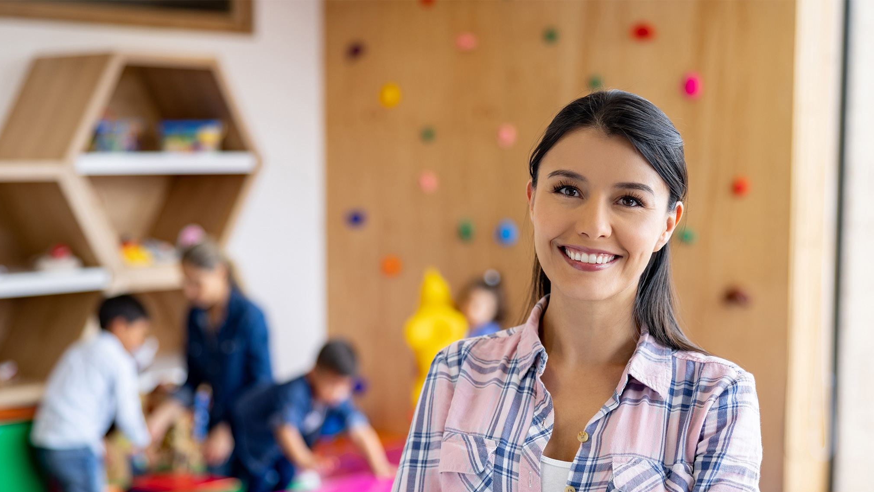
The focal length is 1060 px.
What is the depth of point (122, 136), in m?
4.77
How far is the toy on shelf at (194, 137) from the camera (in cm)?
499.2
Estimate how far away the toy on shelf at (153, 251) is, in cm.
488.3
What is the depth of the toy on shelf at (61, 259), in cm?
449.6
